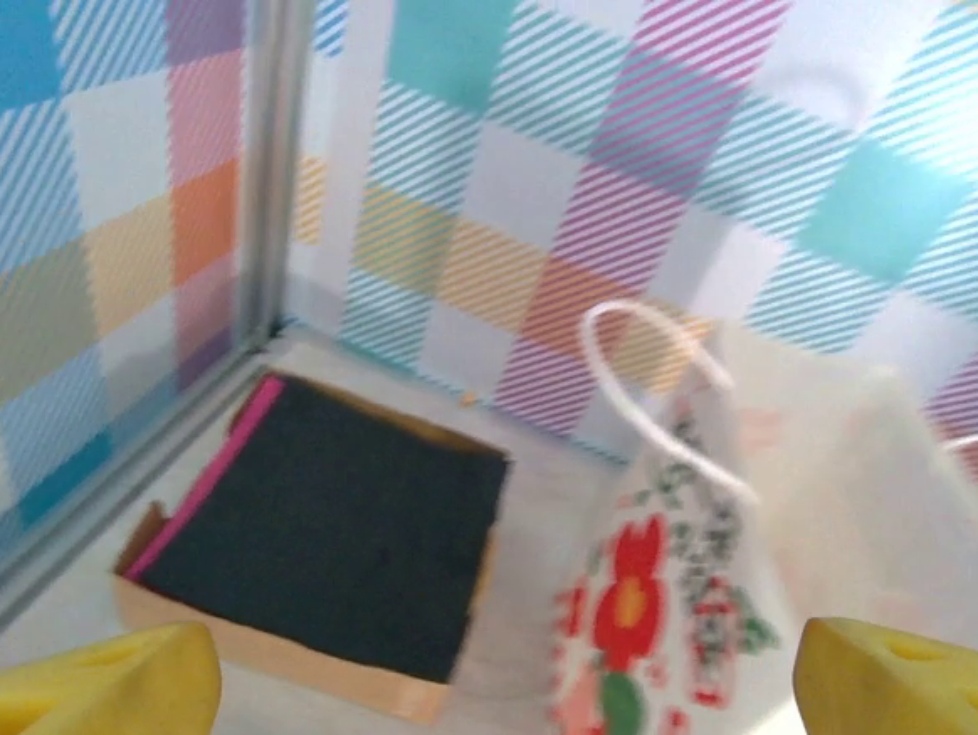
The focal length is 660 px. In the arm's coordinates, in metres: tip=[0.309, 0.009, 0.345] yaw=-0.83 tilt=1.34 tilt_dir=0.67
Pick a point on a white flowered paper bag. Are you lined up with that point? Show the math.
White flowered paper bag: pixel (678, 572)
Where the gripper would land if lowered vertically: below the image
Error right in the image ≈ 0.130 m
Error up in the image ≈ 0.140 m
Image right, in the arm's axes = (cos(yaw), sin(yaw)) = (cos(-0.83), sin(-0.83)) = (0.675, -0.738)
Image up, in the arm's axes = (-sin(yaw), cos(yaw)) = (0.738, 0.675)
Move = error right × image right + error up × image up = 0.130 × (0.675, -0.738) + 0.140 × (0.738, 0.675) = (0.191, -0.001) m
Goal = tip + move = (0.309, 0.009) + (0.191, -0.001) = (0.500, 0.008) m
Distance to move = √(0.191² + (-0.001)²) = 0.191 m
Lined up (within 0.02 m)? 0.191 ≥ 0.02, so no
